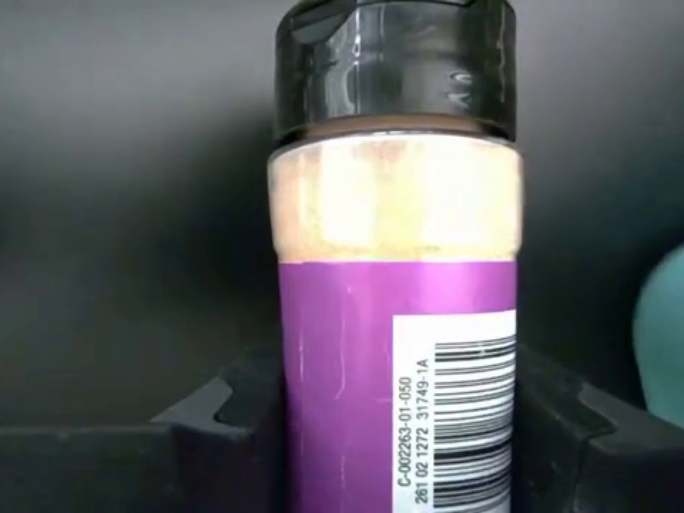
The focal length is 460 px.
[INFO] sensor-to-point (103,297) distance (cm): 14.1
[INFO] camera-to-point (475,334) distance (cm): 7.3
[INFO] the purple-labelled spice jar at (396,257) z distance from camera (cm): 7.1
